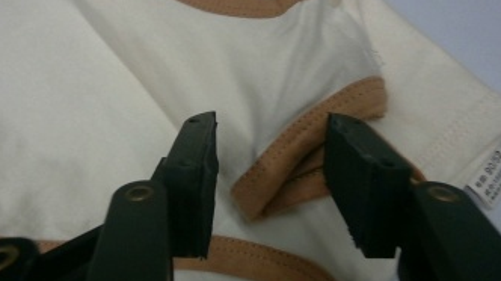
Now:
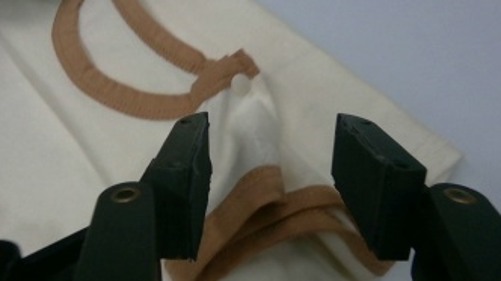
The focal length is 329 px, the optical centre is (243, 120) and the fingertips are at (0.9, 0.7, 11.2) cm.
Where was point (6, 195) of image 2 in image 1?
[25, 128]
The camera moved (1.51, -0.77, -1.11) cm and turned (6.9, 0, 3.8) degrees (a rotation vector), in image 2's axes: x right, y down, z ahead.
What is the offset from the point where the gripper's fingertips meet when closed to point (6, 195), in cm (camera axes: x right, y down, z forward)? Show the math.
In image 1: (25, 128)
Lens distortion: small
With the camera's turn undone = (25, 128) rotated by (-6.9, 0, -3.8) degrees = (25, 183)
Shift in x = 25 - 6 = 19 px
Pixels from centre = 25 - 243 = -218 px
Depth = (focal length · move right - pixels from centre · move ahead) / shift = (329 · 1.51 - (-218) · (-1.11)) / 19 = (496.79 - 241.98) / 19 = 254.81 / 19 = 13.4 cm
Right of the camera ≈ -9.8 cm
Down from the camera ≈ 3.1 cm
Offset = (right, down, depth) - fingertips = (-9.8, 3.1, 13.4) - (0.9, 0.7, 11.2) = (-10.7, 2.4, 2.2) cm
Between the fingers? no
